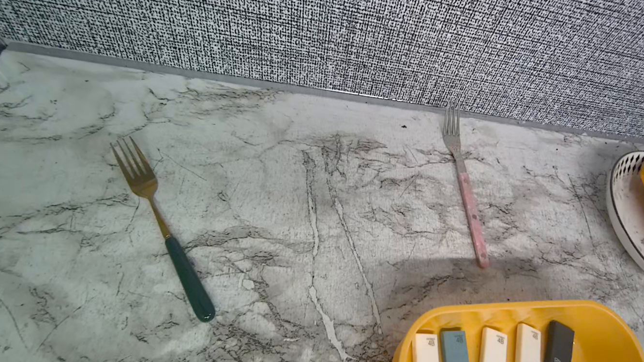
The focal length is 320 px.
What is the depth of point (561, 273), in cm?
39.3
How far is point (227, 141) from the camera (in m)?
0.37
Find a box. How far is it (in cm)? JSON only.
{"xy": [619, 354], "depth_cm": 32.5}
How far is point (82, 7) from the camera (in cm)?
35.6
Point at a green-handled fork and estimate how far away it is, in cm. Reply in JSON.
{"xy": [162, 223], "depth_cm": 31.2}
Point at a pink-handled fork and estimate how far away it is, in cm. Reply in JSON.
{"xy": [469, 197], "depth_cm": 40.3}
